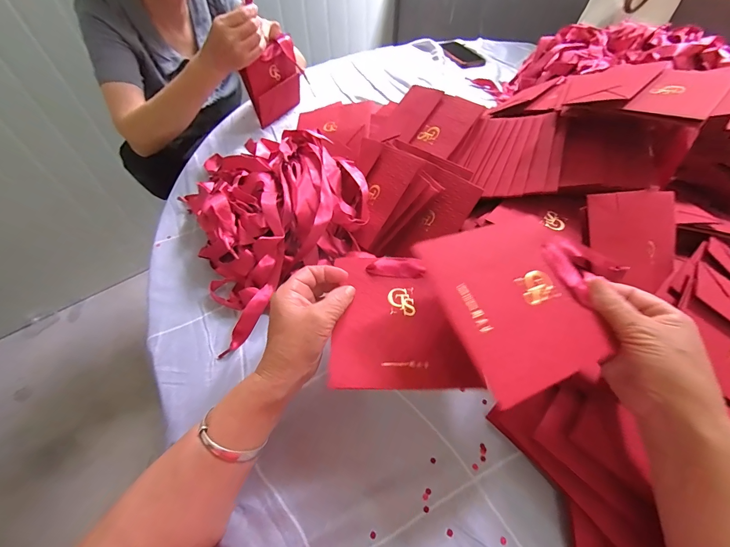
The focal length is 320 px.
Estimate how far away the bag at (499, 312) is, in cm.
26.7
